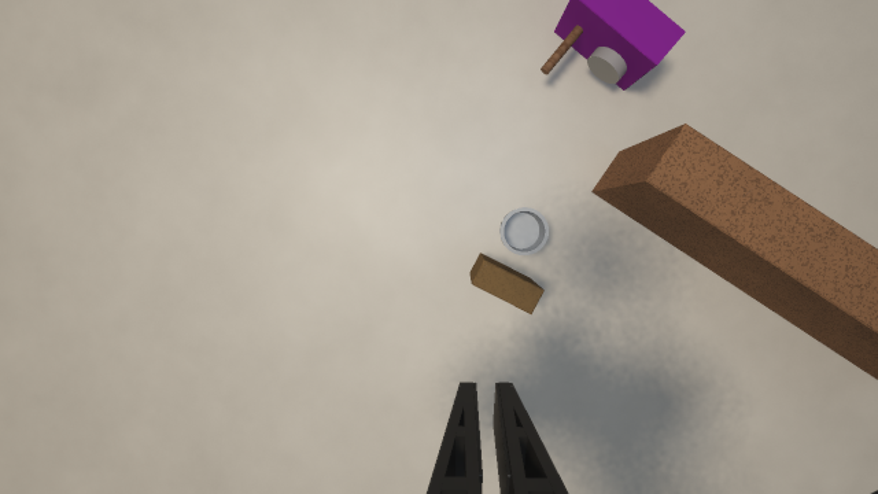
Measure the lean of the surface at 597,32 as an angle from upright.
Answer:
0 degrees.
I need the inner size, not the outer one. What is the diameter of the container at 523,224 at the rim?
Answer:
1 inch.
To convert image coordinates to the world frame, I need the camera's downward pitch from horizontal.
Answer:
85 degrees.
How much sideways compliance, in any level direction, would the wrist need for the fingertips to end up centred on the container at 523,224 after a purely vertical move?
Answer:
2 inches.
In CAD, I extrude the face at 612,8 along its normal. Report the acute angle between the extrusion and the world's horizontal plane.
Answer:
90 degrees.
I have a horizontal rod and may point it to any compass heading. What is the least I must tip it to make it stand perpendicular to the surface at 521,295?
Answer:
90 degrees.
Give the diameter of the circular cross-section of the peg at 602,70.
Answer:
1 inch.
